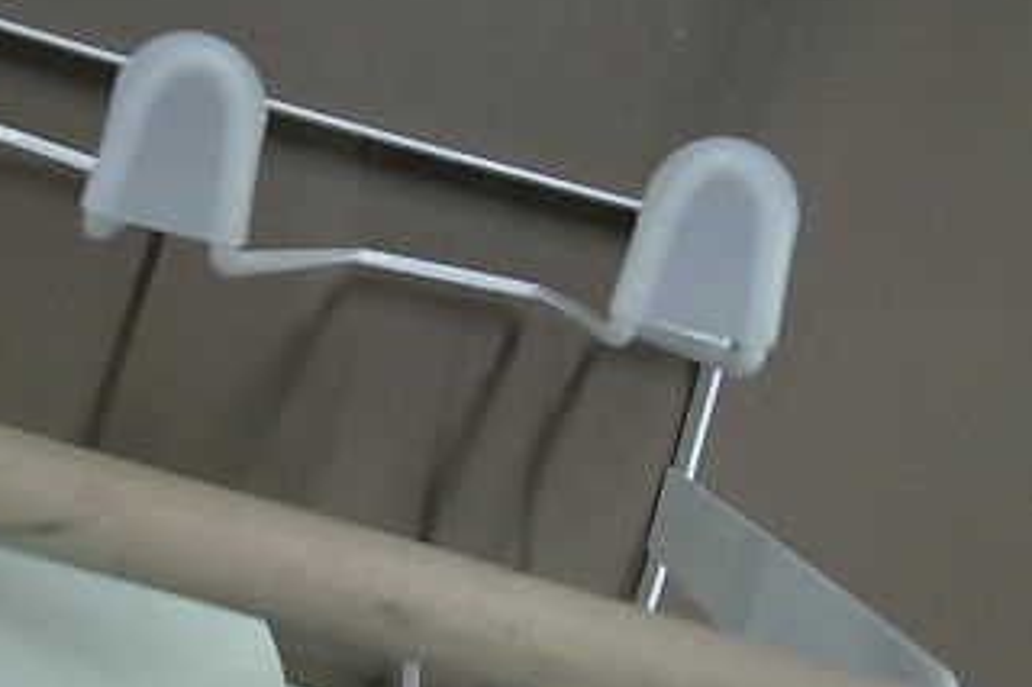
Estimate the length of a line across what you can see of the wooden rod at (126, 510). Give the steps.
Real span ≈ 1.2 cm
Opposite edges: (109, 572), (139, 466)
Span in the image = √((139 − 109)² + (572 − 466)²) = 110 px
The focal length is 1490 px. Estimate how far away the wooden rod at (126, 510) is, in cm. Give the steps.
Distance = focal length × real span / span in the image = 1490 × 1.2 / 110 = 16.3 cm
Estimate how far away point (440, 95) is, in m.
0.342
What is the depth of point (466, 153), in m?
0.340
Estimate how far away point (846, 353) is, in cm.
34.5
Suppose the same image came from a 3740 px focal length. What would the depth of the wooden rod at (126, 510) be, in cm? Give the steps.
Distance = focal length × real span / span in the image = 3740 × 1.2 / 110 = 40.8 cm
